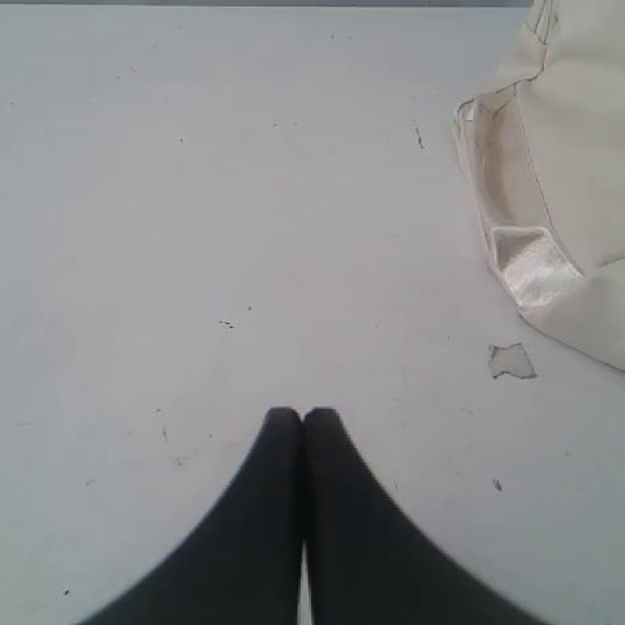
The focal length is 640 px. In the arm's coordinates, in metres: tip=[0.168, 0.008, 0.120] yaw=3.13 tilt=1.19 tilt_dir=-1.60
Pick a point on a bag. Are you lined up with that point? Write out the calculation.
Bag: pixel (585, 150)
Spot straight below the gripper: below the picture
Gap right in the picture ≈ 0.163 m
Gap up in the picture ≈ 0.248 m
Picture right, in the arm's axes = (cos(yaw), sin(yaw)) = (cos(3.13), sin(3.13)) = (-1.000, 0.012)
Picture up, in the arm's axes = (-sin(yaw), cos(yaw)) = (-0.012, -1.000)
Move = gap right × picture right + gap up × picture up = 0.163 × (-1.000, 0.012) + 0.248 × (-0.012, -1.000) = (-0.166, -0.246) m
Target = tip + move = (0.168, 0.008) + (-0.166, -0.246) = (0.002, -0.238) m
Length of the move = √((-0.166)² + (-0.246)²) = 0.297 m
Lined up (within 0.02 m)? 0.297 ≥ 0.02, so no
